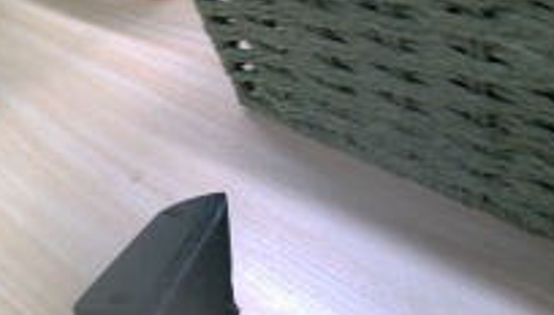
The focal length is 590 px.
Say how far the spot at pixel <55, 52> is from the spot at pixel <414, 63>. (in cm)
Estimated: 23.0 cm.
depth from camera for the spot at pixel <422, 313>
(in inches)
The depth is 6.7 in.
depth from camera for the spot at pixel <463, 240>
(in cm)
About 18.3 cm from the camera.
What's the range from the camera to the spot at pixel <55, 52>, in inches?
It's roughly 13.1 in from the lens.
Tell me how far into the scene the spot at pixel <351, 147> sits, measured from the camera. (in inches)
Close to 8.6 in.
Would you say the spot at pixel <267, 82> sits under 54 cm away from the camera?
yep
